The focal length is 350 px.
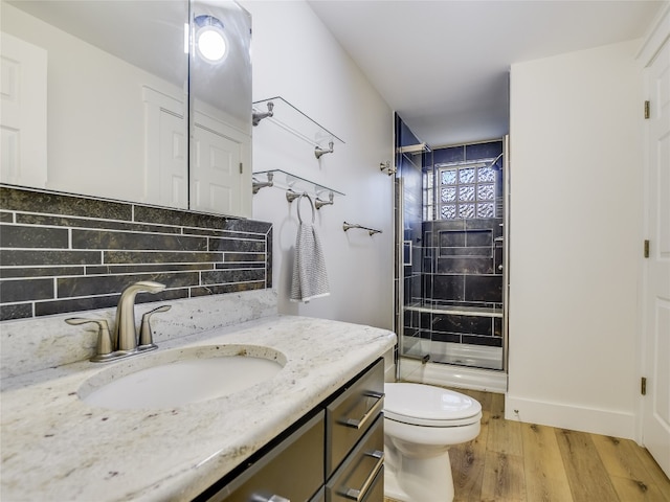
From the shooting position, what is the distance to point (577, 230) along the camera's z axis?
2.18 m

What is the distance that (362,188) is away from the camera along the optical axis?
243 cm

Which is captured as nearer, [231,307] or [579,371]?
[231,307]

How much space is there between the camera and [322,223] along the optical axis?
6.23 feet

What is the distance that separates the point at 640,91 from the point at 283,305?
94.6 inches

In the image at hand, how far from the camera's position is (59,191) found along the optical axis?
737 mm

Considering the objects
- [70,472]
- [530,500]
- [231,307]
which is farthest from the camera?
[530,500]

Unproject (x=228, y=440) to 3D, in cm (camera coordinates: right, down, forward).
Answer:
(-14, 24, 45)

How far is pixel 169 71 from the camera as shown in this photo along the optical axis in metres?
1.00

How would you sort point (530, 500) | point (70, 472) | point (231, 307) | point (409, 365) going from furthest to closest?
point (409, 365), point (530, 500), point (231, 307), point (70, 472)

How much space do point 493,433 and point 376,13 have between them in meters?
2.50

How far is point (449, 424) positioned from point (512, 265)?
4.27 ft

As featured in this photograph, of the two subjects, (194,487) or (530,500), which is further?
(530,500)

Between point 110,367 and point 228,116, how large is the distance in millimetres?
880

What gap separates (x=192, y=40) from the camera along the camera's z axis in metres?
1.07

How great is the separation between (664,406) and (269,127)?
7.65 feet

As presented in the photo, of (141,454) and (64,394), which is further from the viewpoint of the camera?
(64,394)

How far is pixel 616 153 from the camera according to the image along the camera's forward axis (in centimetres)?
211

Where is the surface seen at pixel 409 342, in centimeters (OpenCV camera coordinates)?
(66, 81, 307)

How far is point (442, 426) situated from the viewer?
1.44m

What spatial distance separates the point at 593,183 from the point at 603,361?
3.59 feet

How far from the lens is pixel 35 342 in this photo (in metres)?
0.69

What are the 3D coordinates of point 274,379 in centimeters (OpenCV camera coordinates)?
(-11, 24, 66)
